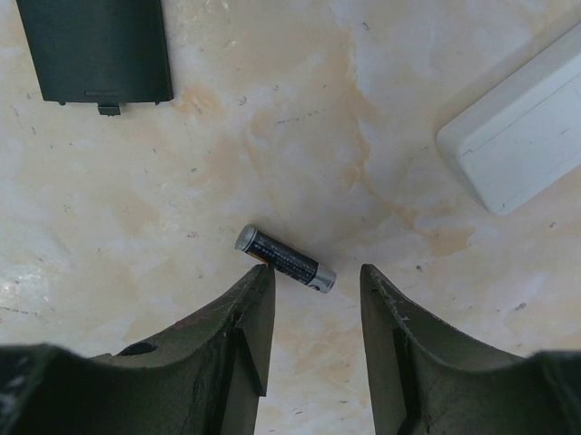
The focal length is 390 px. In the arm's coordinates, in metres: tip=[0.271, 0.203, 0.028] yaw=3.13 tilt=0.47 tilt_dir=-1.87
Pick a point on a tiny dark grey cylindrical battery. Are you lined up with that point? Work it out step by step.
Tiny dark grey cylindrical battery: pixel (253, 244)
Where the gripper would land: (312, 263)
Error right in the picture ≈ -0.022 m
Error up in the picture ≈ 0.010 m
Picture right, in the arm's axes = (cos(yaw), sin(yaw)) = (cos(3.13), sin(3.13)) = (-1.000, 0.012)
Picture up, in the arm's axes = (-sin(yaw), cos(yaw)) = (-0.012, -1.000)
Move = error right × picture right + error up × picture up = -0.022 × (-1.000, 0.012) + 0.010 × (-0.012, -1.000) = (0.022, -0.010) m
Goal = tip + move = (0.271, 0.203) + (0.022, -0.010) = (0.293, 0.193) m
Length of the move = √(0.022² + (-0.010)²) = 0.024 m
Lined up (within 0.02 m)? 0.024 ≥ 0.02, so no
